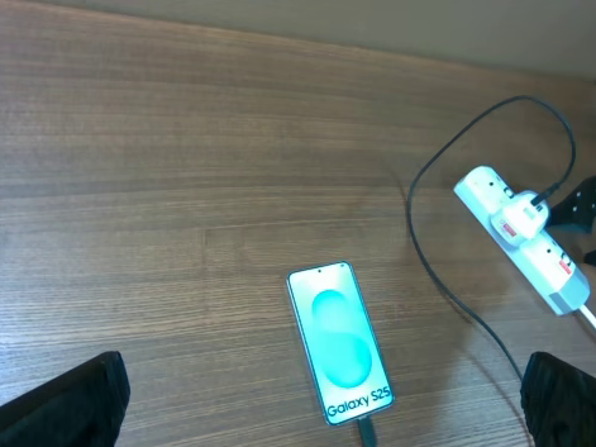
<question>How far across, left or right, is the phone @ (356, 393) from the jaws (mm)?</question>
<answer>right: 25 millimeters</answer>
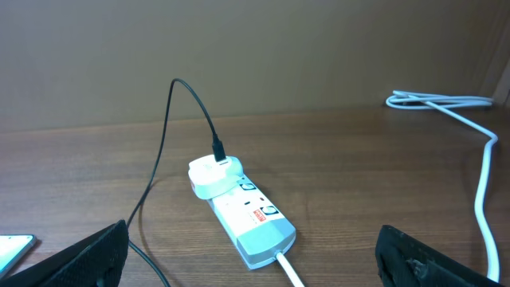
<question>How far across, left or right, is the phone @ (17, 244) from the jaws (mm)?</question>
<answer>left: 290 millimeters</answer>
